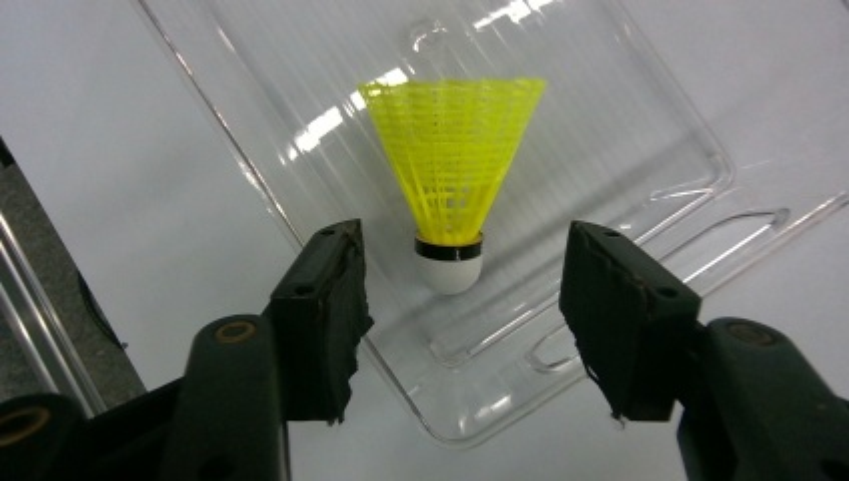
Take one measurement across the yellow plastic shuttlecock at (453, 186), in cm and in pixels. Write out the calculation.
Physical size: about 8.1 cm
Opposite edges: (451, 82), (457, 292)
Apparent size = sqrt((457 - 451)^2 + (292 - 82)^2) = 210 px
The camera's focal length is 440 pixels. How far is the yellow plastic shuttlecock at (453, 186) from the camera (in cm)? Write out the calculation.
Distance from the camera = focal length * physical size / apparent size = 440 * 8.1 / 210 = 17.0 cm
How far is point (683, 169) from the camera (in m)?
0.188
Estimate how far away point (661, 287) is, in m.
0.074
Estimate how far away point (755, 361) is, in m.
0.061
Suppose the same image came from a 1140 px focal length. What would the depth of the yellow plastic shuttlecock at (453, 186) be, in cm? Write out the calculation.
Distance from the camera = focal length * physical size / apparent size = 1140 * 8.1 / 210 = 44.0 cm
